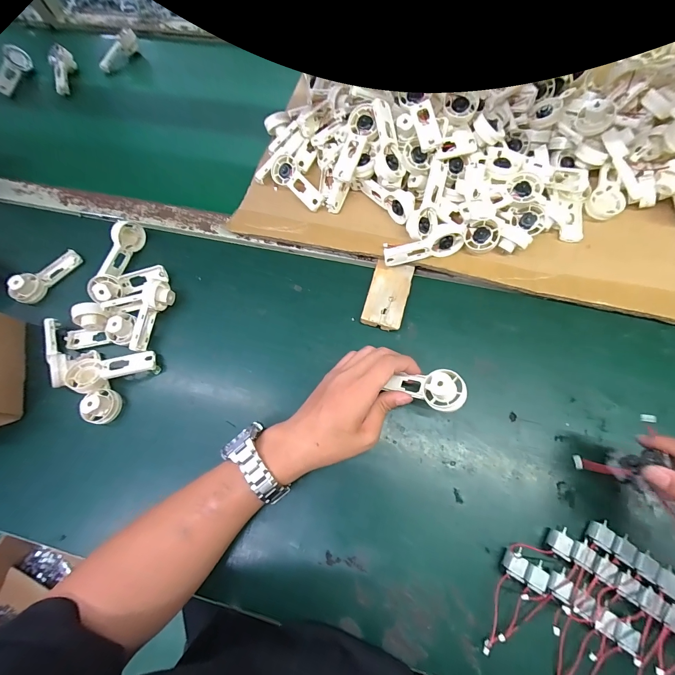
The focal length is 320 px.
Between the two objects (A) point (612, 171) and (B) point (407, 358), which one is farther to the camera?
(A) point (612, 171)

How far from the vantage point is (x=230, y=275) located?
43.7 centimetres

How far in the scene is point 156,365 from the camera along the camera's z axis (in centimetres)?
39.9

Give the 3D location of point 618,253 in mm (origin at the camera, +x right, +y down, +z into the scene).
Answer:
(346, -104, 401)

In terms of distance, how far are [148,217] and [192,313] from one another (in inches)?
7.48

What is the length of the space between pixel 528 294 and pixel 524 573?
29.5cm

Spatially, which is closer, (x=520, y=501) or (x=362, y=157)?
(x=520, y=501)

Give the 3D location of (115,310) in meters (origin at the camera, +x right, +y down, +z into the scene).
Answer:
(-0.290, -0.036, 0.425)

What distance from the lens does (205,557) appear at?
29.5 centimetres

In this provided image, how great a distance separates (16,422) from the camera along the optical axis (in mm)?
390

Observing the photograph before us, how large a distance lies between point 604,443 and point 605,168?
338 mm

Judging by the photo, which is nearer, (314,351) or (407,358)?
(407,358)

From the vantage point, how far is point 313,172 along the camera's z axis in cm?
46.4

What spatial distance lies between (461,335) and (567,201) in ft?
0.77

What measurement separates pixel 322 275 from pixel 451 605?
14.96 inches

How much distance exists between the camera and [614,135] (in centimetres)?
38.8

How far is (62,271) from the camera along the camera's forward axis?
0.46 m

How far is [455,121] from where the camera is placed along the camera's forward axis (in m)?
0.39

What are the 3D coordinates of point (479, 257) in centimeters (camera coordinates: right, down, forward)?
(17.8, -10.0, 40.5)

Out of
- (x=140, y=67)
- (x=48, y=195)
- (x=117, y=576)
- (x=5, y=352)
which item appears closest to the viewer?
(x=117, y=576)

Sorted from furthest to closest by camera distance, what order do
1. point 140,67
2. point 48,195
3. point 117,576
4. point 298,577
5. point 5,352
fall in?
point 140,67 → point 48,195 → point 5,352 → point 298,577 → point 117,576

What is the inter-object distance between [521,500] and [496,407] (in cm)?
9.5

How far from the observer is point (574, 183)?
37.3 cm
